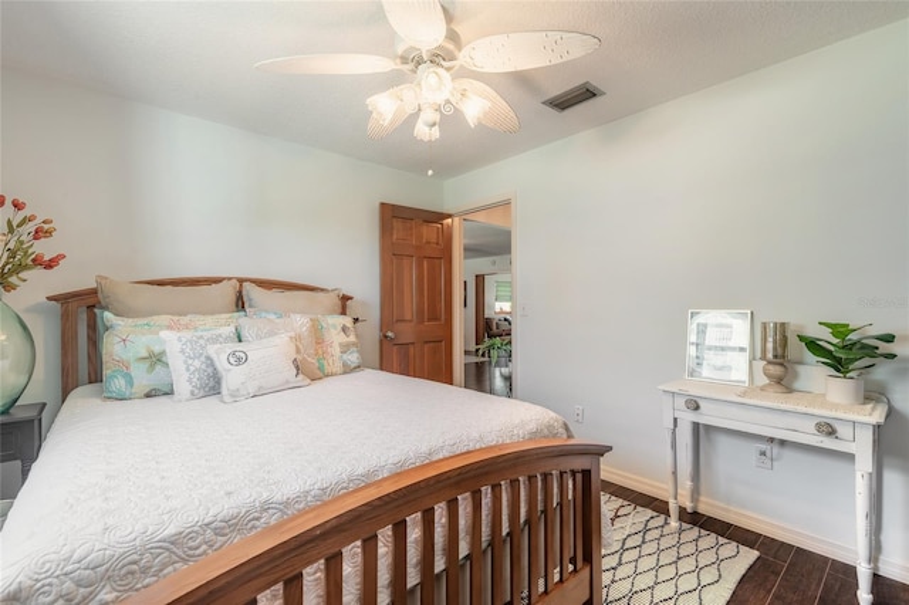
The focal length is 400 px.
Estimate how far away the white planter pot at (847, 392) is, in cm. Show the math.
Opposite edges: (825, 390), (864, 390)
True span ≈ 16.8 cm
Span in pixels = 864 - 825 = 39 px
Distance from the camera = focal length · true span / span in pixels = 400 · 16.8 / 39 = 172.3 cm
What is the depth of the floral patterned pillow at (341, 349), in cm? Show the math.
Opposite edges: (339, 315), (339, 374)
True span ≈ 36.3 cm
Span in pixels = 374 - 315 = 59 px
Distance from the camera = focal length · true span / span in pixels = 400 · 36.3 / 59 = 246.1 cm
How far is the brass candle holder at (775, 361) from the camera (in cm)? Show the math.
Opposite edges: (774, 321), (776, 392)
True span ≈ 34.9 cm
Span in pixels = √((776 - 774)² + (392 - 321)²) = 71 px
Distance from the camera = focal length · true span / span in pixels = 400 · 34.9 / 71 = 196.6 cm
